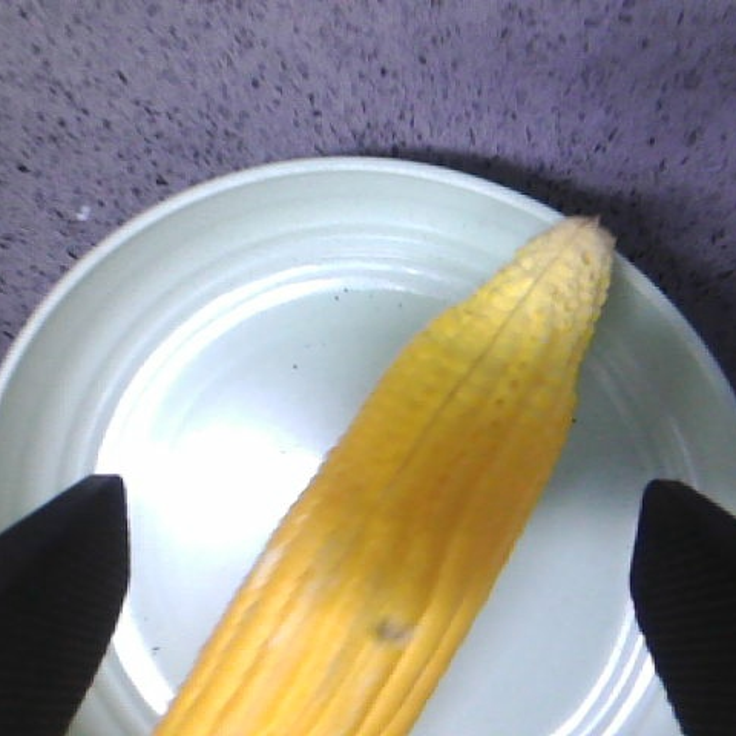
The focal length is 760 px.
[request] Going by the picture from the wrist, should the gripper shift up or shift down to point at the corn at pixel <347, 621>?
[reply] Shift down.
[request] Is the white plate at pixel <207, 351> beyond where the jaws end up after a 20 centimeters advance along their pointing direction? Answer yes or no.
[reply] No.
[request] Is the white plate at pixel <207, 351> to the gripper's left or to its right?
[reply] My answer: left.
